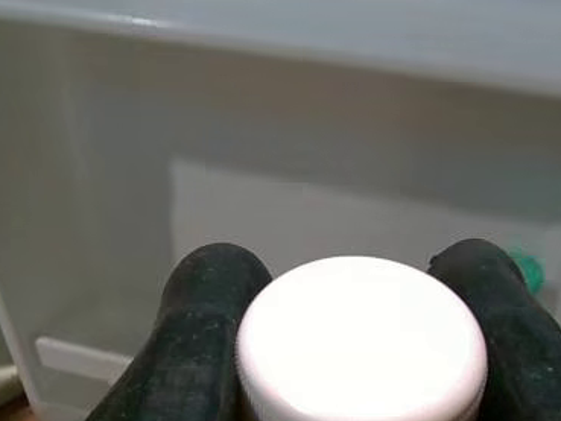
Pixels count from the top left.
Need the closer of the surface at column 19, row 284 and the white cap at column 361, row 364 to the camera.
white cap at column 361, row 364
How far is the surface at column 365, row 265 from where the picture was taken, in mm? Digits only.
79
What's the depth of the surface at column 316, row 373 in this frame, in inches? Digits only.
2.5
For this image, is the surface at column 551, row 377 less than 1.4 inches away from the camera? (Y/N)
N
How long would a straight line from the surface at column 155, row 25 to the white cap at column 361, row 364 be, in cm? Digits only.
22.6
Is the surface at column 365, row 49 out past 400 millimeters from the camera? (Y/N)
N
